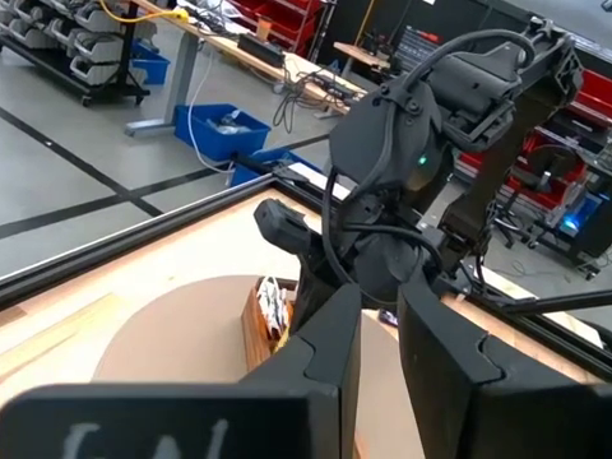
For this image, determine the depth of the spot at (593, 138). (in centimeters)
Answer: roughly 335.9 cm
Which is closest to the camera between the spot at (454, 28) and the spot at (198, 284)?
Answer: the spot at (198, 284)
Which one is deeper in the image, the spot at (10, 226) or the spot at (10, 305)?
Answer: the spot at (10, 226)
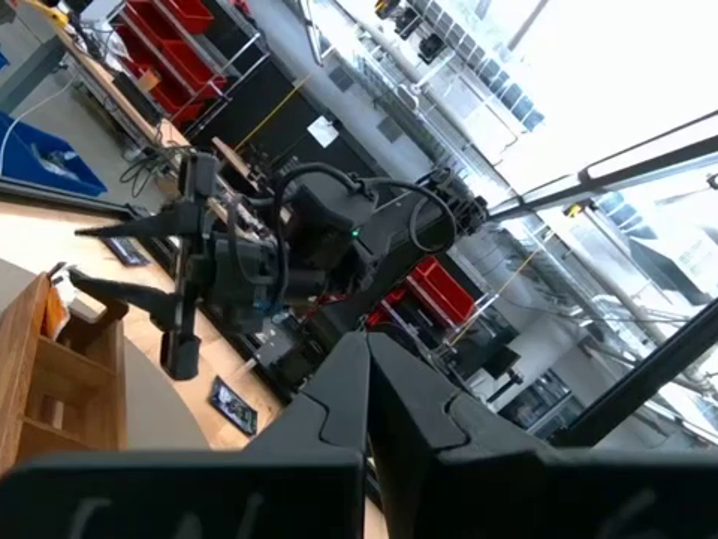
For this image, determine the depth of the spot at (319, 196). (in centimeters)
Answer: roughly 37.8 cm
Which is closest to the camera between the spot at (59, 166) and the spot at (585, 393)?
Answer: the spot at (59, 166)
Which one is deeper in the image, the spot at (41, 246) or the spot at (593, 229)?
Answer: the spot at (593, 229)
